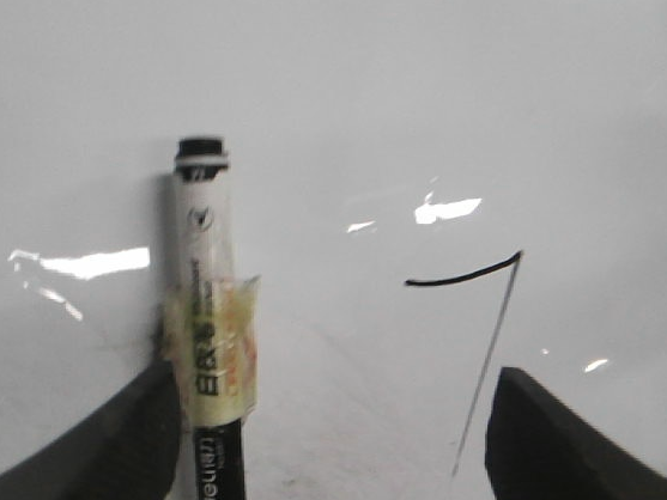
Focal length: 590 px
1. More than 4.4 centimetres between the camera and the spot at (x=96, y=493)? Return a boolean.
True
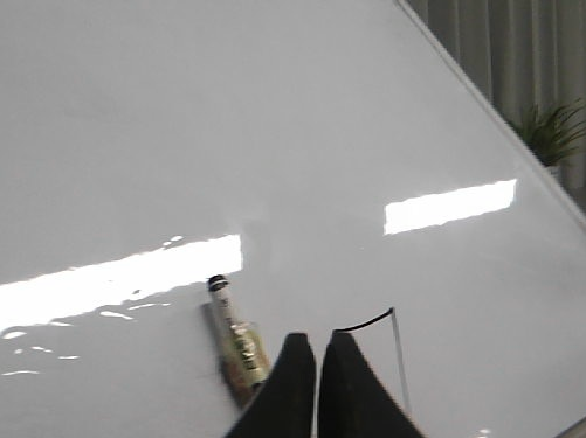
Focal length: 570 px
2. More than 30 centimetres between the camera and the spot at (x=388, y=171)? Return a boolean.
True
